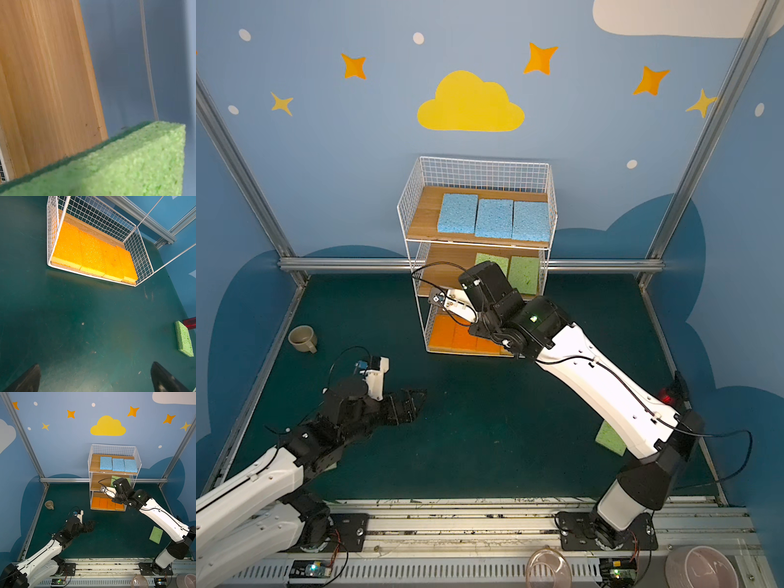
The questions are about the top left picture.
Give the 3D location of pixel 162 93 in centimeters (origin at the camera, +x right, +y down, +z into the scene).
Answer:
(10.0, -0.4, 49.2)

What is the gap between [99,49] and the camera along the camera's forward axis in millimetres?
507

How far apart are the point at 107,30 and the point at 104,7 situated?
0.119ft

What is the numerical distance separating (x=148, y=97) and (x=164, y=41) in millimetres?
90

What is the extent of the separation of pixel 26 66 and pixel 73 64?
3.47 inches

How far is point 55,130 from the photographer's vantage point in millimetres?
253

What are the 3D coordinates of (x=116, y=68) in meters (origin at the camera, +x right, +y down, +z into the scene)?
(0.028, -0.048, 0.505)

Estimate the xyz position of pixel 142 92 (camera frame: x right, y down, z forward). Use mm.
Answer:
(70, -7, 503)

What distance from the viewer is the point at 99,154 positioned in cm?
11.5

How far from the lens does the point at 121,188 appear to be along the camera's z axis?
0.368 ft

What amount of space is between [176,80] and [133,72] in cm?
6.7

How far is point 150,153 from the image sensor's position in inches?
5.06

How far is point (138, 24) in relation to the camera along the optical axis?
0.475 meters

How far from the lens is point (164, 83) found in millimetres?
487

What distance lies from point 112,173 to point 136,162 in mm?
17

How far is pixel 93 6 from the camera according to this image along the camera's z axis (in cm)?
49.0

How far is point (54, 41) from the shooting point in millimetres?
269
